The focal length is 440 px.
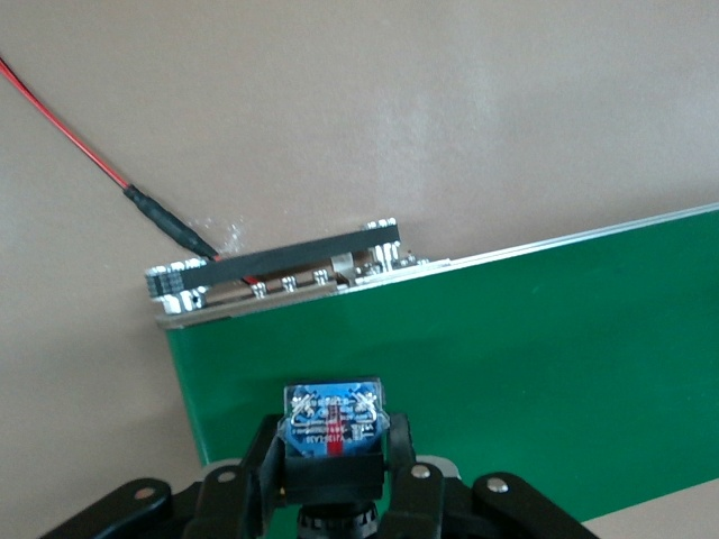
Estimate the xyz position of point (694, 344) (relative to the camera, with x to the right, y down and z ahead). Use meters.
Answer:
(0.177, 0.037, 0.230)

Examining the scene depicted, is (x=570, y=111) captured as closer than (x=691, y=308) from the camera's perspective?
No

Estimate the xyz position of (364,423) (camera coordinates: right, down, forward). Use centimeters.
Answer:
(0.0, 4.9, 14.3)

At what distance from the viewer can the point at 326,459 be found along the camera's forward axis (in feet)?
0.451

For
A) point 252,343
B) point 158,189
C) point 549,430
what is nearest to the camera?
point 252,343

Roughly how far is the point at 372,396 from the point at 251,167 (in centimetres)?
16.2

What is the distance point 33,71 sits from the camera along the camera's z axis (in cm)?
22.9

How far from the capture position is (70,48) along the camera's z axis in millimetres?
230

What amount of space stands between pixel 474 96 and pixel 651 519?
13.20 inches

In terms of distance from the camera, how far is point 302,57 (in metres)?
0.251

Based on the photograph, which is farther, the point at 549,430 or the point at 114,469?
the point at 114,469

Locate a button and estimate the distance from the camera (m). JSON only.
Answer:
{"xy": [333, 419], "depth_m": 0.144}

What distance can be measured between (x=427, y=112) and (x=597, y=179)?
12.5cm

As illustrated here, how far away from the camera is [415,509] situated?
0.095 metres

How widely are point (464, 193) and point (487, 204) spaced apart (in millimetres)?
17

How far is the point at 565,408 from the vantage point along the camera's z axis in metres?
0.222

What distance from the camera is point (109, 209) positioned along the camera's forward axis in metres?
0.241

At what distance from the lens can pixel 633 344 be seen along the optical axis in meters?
0.225
